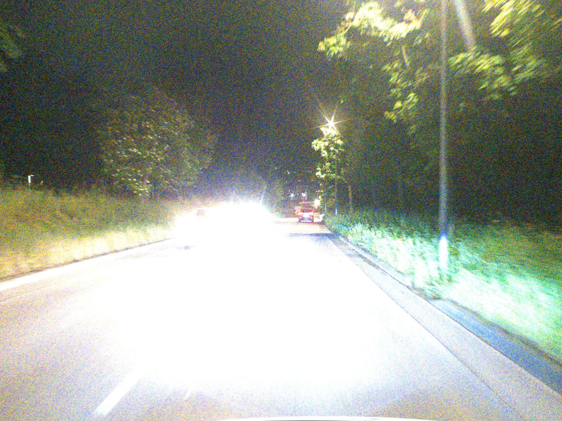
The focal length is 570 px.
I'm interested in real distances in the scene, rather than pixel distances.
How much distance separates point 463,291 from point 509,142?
61.4 feet

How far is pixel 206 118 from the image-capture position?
3628cm

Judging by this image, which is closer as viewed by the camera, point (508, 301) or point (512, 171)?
point (508, 301)

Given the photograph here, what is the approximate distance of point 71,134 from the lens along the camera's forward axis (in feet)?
171

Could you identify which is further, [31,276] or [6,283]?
[31,276]

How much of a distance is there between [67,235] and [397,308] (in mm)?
10195

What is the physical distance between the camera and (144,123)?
2686cm

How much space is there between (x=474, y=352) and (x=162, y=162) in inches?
980

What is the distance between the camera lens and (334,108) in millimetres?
34006

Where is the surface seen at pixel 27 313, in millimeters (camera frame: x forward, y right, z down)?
(8274, -3610, 1408)

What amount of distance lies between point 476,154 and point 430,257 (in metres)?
21.0

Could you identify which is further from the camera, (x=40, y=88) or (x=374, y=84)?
(x=40, y=88)

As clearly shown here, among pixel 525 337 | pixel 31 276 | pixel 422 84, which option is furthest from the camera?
pixel 422 84

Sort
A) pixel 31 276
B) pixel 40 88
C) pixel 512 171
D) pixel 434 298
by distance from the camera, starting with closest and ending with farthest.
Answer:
pixel 434 298 < pixel 31 276 < pixel 512 171 < pixel 40 88

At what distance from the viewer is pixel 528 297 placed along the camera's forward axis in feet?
19.9

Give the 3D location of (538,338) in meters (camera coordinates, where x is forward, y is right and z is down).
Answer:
(5.78, 2.67, 1.26)

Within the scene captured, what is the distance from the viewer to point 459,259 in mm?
11324

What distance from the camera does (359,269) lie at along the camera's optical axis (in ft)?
47.8

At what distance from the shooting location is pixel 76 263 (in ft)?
45.3

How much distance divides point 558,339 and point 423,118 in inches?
437

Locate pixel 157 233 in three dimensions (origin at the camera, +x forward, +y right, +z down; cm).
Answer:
(2254, -484, 87)

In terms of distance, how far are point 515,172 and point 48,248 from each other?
2119 centimetres

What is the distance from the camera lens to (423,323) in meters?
7.63
